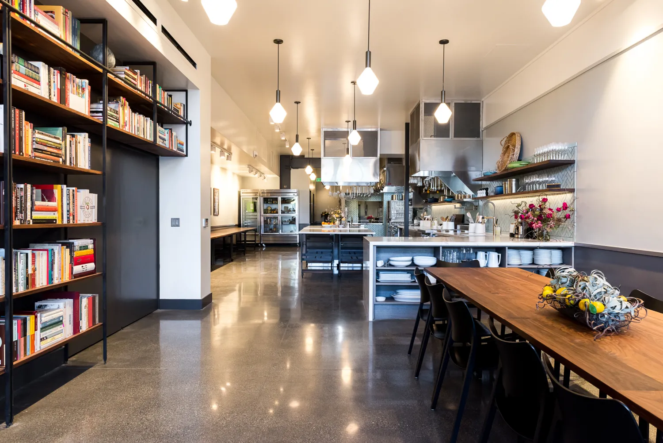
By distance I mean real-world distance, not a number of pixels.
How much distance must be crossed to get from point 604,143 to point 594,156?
190 millimetres

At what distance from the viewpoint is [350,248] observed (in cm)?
693

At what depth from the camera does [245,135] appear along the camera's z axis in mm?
7645

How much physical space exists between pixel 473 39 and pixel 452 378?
12.8 feet

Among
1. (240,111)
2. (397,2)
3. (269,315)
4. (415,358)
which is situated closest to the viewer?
(415,358)

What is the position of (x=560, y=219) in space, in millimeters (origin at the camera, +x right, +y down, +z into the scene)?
(2797, -27, 4270)

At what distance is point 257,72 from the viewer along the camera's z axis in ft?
17.4

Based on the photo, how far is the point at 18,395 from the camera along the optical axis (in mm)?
2363

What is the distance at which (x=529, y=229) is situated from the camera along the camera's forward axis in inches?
185

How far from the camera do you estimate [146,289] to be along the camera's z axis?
4.25 meters

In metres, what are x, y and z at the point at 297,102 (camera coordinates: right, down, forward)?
(-0.66, -2.30, 6.79)

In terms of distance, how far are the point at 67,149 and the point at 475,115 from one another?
632 centimetres

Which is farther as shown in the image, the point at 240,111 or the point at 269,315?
the point at 240,111

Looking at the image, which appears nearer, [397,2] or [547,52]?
[397,2]

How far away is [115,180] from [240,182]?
9.32m

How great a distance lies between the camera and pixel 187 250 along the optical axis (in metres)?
4.47

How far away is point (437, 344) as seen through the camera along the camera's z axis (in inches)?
134

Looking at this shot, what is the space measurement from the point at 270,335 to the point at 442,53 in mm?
4165

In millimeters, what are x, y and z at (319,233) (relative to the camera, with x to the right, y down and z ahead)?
(-219, 223, 6520)

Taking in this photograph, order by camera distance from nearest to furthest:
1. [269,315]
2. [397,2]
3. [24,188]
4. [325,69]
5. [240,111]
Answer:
[24,188] → [397,2] → [269,315] → [325,69] → [240,111]

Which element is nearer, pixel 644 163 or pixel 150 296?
pixel 644 163

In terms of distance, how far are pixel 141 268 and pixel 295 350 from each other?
2.23 m

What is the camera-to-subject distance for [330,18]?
384cm
